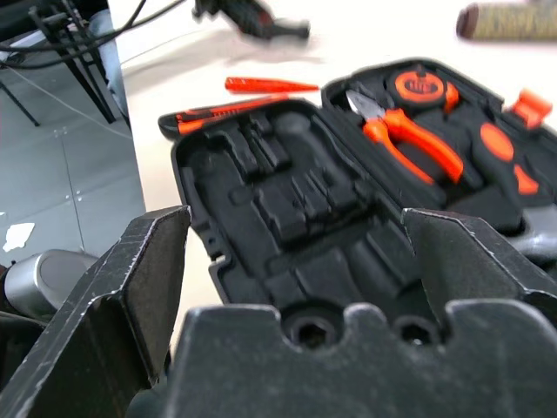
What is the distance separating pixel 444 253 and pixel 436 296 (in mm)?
12

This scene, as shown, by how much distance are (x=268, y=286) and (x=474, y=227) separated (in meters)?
0.167

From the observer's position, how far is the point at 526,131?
0.894 ft

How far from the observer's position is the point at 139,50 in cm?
48.4

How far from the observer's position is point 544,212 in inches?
9.28

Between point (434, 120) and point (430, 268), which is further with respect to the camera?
point (434, 120)

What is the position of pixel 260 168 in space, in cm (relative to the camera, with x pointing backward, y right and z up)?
(-29.3, -1.2, 3.4)

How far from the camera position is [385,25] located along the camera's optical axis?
1.521 feet

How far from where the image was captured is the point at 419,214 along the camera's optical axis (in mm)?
93

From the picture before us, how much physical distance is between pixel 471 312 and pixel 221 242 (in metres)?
0.198

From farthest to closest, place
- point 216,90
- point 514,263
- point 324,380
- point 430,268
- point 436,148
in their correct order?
1. point 216,90
2. point 436,148
3. point 430,268
4. point 514,263
5. point 324,380

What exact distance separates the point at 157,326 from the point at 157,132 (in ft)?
1.056

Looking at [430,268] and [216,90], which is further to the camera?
[216,90]

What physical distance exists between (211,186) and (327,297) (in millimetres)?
136

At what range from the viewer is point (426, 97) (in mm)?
309

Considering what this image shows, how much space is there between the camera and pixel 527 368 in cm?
4.3

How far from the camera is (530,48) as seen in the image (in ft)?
1.298

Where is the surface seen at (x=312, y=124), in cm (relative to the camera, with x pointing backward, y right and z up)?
(-31.3, 3.4, 7.6)

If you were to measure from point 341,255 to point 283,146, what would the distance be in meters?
0.122

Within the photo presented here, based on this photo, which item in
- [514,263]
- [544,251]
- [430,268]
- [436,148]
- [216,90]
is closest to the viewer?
[514,263]

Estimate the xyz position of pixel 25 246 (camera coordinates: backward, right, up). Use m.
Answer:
(-1.127, -0.826, -0.128)

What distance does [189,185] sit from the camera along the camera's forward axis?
0.276 m

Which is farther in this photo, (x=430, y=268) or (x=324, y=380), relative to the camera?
(x=430, y=268)
